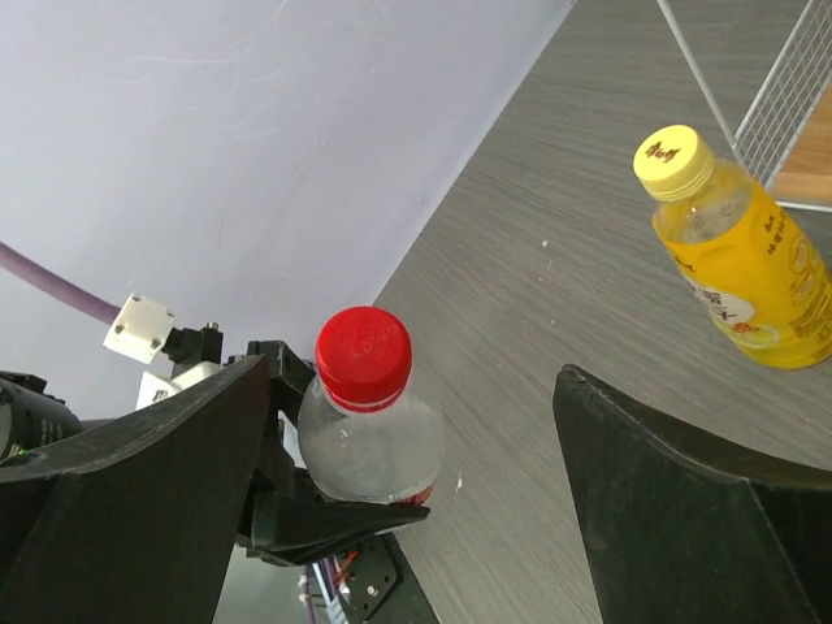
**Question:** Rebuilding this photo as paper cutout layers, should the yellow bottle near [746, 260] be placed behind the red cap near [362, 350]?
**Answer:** Yes

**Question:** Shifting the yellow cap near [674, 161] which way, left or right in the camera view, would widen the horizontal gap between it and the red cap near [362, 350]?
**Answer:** Right

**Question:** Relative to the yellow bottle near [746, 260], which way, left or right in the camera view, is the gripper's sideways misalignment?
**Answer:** Left

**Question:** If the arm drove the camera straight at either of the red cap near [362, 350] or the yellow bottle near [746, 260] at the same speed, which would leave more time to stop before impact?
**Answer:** The yellow bottle

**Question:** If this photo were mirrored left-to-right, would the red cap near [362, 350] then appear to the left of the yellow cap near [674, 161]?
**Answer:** No

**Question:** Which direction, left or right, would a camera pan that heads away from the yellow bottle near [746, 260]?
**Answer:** Left

